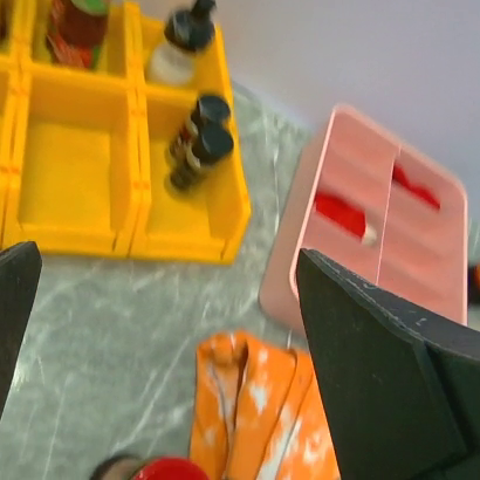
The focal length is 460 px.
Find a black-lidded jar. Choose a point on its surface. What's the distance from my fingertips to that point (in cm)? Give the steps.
Where the fingertips would meet: pixel (167, 256), depth ≈ 14.9 cm
Black-lidded jar: pixel (212, 146), depth ≈ 47.1 cm
Ahead = object depth - fingertip depth = 47.1 - 14.9 = 32.2 cm
Right of the fingertips ≈ 3.3 cm
Down from the fingertips ≈ -7.4 cm
Total distance = sqrt(ahead^2 + right^2 + down^2) = sqrt(32.2^2 + 3.3^2 + (-7.4)^2) = 33.2 cm
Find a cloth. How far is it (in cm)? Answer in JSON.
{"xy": [259, 424], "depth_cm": 42.2}
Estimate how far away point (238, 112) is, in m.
0.662
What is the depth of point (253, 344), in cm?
44.5
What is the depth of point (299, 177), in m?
0.617
